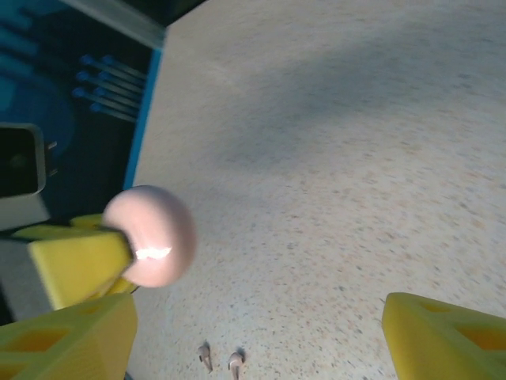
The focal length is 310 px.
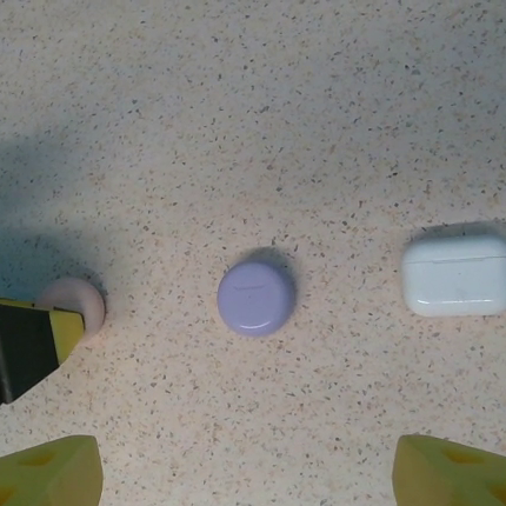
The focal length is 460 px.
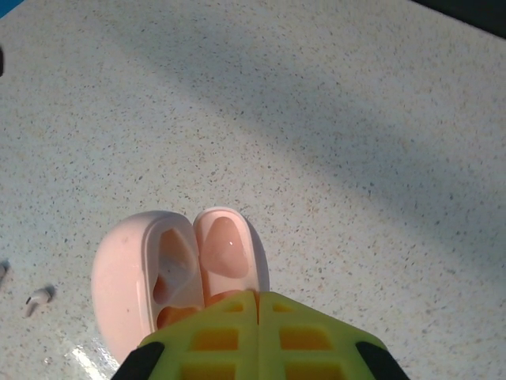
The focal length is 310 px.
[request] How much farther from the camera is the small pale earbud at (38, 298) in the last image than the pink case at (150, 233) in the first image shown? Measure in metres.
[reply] 0.174 metres
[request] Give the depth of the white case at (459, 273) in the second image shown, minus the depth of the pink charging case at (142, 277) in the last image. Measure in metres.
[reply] 0.172 metres
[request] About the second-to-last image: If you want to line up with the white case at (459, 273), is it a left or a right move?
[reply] right
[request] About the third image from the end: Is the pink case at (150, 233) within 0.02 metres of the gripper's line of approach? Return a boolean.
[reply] false
